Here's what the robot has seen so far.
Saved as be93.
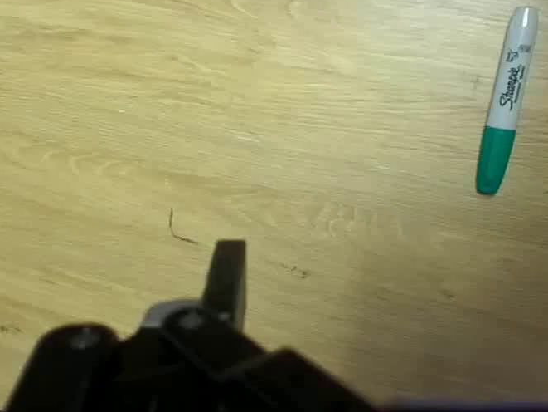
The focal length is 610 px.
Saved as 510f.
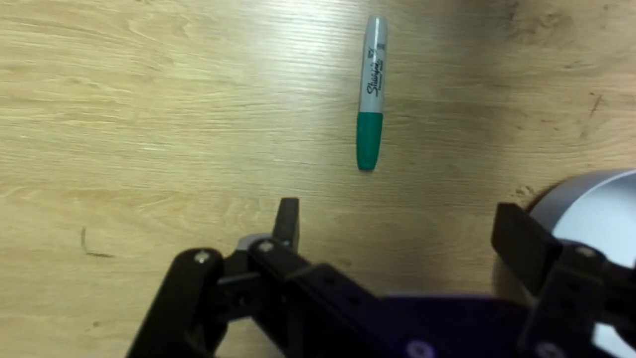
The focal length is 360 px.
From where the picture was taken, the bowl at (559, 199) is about 31.9 cm away.
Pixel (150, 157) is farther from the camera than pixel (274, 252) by 23.2 cm.
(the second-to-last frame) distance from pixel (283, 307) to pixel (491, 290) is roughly 18.1 cm
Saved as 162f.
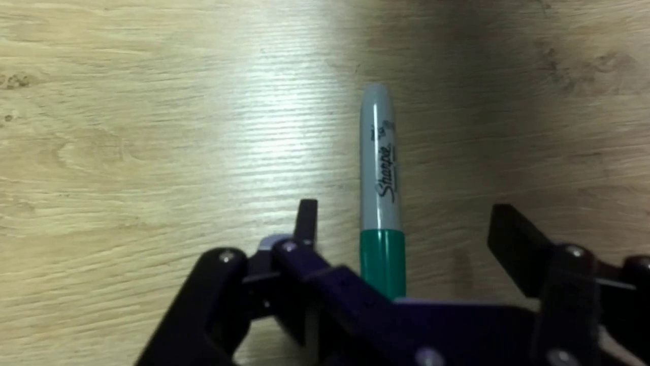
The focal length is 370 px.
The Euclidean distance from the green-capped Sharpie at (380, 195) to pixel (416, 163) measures 3.6 cm.
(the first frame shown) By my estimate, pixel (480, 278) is 50.0 cm from the camera.
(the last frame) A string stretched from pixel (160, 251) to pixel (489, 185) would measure 18.5 cm.
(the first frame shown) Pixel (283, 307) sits 55.7 cm from the camera.
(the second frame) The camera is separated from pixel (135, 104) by 33.7 cm.
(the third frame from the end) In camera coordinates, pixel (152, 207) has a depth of 56.4 cm.
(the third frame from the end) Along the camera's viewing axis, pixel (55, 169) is 58.0 cm out.
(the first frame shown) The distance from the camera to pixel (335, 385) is 9.1 cm.
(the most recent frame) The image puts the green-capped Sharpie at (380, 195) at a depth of 19.7 cm.
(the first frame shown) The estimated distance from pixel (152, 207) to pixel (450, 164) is 26.7 cm.
